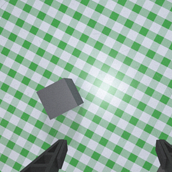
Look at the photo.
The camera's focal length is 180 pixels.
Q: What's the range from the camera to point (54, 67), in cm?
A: 28cm
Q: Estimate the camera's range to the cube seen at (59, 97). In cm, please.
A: 24cm
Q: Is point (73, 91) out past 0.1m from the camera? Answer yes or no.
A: yes
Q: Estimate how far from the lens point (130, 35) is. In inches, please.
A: 10in
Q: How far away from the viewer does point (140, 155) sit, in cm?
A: 26cm
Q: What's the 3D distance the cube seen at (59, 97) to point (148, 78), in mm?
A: 132mm
